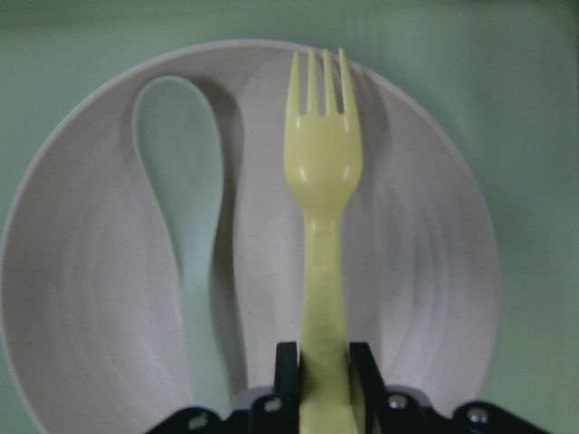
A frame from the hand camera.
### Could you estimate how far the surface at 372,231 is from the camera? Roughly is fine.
Approximately 185mm.

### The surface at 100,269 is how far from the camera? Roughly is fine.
It's about 187mm away.

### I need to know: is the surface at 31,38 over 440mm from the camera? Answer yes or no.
no

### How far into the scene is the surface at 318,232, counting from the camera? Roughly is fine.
153mm or so.

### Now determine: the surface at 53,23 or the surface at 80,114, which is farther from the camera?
The surface at 53,23 is farther.

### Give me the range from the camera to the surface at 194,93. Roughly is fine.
Looks like 165mm.

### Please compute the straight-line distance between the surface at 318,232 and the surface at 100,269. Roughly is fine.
Roughly 102mm in a straight line.

